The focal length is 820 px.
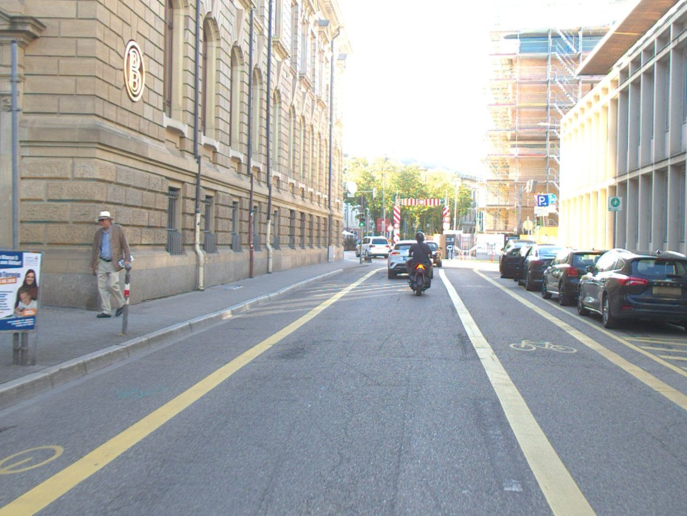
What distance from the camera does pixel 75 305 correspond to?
15.3m

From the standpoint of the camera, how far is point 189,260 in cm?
2167

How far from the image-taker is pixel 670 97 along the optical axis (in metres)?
27.3

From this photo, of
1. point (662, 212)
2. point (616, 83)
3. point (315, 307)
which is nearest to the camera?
point (315, 307)

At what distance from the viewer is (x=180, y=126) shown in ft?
68.2

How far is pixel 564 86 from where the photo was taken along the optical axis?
69.2m

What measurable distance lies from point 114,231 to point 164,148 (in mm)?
5115

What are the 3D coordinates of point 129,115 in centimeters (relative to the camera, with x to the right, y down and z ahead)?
(-448, -284, 1738)

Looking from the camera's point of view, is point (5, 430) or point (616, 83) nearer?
point (5, 430)

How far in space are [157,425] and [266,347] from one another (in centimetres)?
485

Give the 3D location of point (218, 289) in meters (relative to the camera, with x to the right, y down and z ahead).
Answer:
(-3.35, 0.80, 22.25)

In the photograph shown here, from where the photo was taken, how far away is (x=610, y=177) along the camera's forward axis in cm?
3701

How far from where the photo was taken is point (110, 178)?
640 inches

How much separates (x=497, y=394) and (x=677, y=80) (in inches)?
882

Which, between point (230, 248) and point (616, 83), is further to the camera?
point (616, 83)

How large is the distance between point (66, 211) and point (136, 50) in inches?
163

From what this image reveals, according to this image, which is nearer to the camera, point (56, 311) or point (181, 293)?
point (56, 311)

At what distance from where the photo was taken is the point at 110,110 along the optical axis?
16270 mm

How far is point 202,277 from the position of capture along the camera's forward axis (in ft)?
73.5

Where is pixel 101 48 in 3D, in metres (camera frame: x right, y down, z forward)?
(-4.62, -3.81, 15.79)

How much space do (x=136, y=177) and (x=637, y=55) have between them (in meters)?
22.4

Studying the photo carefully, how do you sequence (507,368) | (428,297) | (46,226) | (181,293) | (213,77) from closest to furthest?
1. (507,368)
2. (46,226)
3. (181,293)
4. (428,297)
5. (213,77)

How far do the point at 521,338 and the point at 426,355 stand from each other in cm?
288
